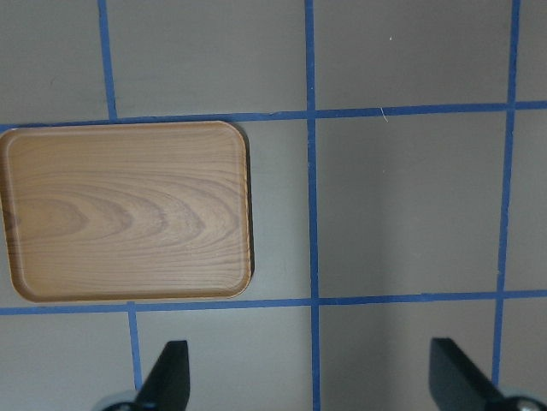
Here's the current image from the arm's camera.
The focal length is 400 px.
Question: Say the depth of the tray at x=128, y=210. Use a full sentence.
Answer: The camera is separated from the tray at x=128, y=210 by 19.7 in.

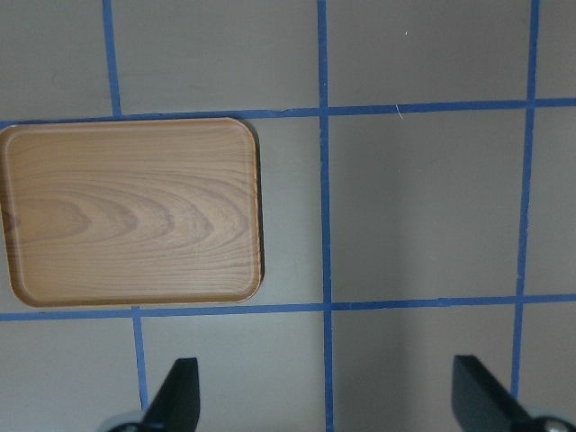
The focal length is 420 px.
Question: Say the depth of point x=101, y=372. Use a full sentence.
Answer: The camera is separated from point x=101, y=372 by 21.2 in.

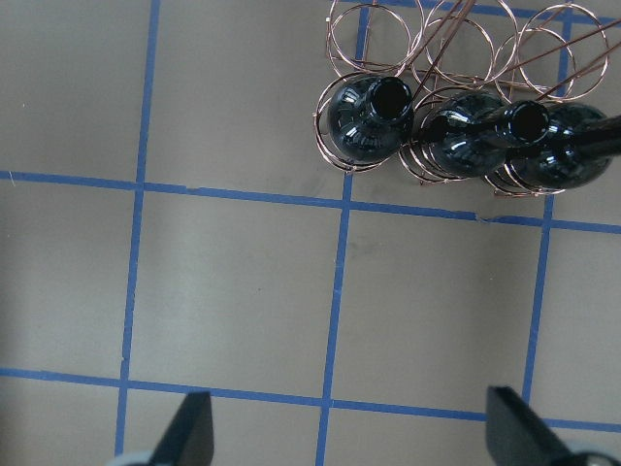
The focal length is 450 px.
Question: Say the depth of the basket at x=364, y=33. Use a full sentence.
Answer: The camera is separated from the basket at x=364, y=33 by 20.4 in.

